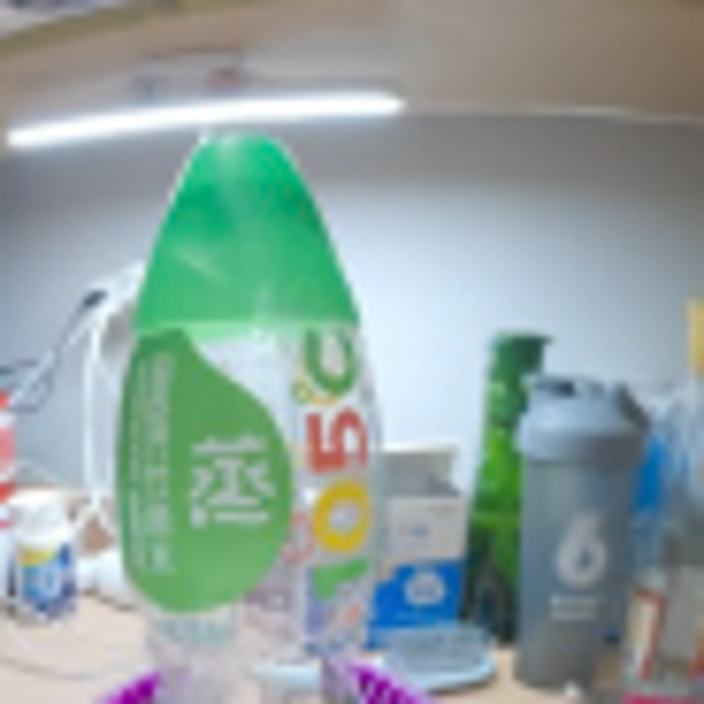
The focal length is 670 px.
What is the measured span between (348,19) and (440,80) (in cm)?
13.2

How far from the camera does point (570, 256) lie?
0.643 metres

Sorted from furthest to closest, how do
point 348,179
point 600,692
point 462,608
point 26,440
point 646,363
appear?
point 26,440, point 348,179, point 646,363, point 462,608, point 600,692

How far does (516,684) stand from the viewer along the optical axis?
0.433m

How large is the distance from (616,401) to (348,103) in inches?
10.58

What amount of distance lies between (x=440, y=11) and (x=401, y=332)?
0.368m

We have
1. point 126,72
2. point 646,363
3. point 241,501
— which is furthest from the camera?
point 646,363

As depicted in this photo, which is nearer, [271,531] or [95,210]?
[271,531]

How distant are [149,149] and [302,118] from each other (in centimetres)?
17.2

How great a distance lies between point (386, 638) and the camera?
46.6 cm

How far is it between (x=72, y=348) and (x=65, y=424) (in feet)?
0.310

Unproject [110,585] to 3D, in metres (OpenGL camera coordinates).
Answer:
(-0.211, -0.207, -0.543)

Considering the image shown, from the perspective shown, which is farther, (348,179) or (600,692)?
(348,179)

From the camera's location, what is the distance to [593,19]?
1.176ft

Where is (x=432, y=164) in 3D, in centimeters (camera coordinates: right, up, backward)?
(8.5, 19.1, -66.5)

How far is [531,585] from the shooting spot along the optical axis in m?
0.432

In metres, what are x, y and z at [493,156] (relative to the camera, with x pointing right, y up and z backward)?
(0.147, 0.197, -0.650)

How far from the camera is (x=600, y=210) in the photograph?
0.632 metres

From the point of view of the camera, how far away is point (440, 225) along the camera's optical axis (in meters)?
0.669

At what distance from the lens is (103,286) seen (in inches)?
27.24

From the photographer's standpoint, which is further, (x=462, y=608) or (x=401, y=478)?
(x=462, y=608)

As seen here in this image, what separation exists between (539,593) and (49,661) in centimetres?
36.2

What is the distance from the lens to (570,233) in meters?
0.641
